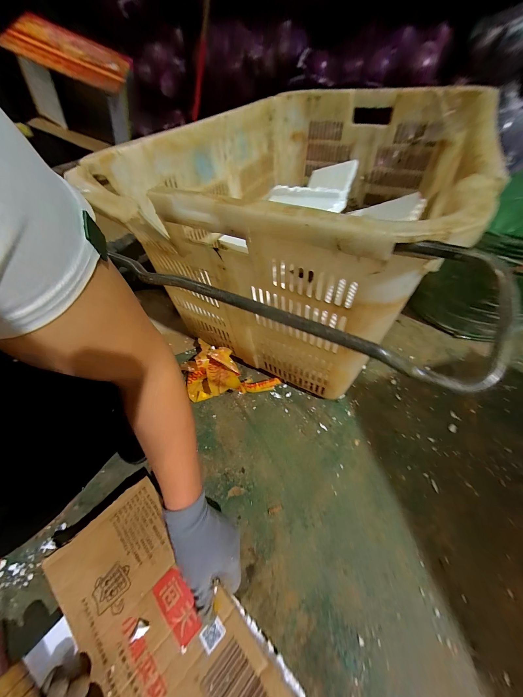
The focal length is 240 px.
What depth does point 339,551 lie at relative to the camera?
1.122ft

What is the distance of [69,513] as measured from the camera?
38.5 cm

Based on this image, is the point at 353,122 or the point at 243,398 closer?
the point at 243,398

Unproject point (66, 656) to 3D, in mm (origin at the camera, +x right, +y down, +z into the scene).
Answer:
(-224, 354, 274)

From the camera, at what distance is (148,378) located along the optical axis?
243mm

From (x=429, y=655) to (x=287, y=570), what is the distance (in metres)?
0.175

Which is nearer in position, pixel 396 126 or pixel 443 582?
pixel 443 582

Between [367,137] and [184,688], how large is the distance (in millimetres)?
1052

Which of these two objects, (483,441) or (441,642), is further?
(483,441)

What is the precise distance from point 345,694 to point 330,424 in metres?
0.307

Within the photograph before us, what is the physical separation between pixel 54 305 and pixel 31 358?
0.053 m

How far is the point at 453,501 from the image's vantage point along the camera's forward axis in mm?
368

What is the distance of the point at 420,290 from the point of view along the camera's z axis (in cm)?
57.5

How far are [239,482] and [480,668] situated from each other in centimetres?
34.3

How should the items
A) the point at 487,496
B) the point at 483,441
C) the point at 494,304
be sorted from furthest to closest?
the point at 494,304 > the point at 483,441 > the point at 487,496

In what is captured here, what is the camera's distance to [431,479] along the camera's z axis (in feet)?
1.262

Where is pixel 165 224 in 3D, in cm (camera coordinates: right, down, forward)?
(-10.8, -14.0, 26.9)

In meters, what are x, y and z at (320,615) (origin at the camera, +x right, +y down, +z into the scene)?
(0.075, 0.341, 0.305)

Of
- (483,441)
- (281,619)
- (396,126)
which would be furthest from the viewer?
(396,126)

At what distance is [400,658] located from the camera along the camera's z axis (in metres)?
0.278

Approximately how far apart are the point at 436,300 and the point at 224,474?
59.1cm

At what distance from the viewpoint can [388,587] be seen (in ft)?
1.035

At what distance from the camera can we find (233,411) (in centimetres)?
48.0
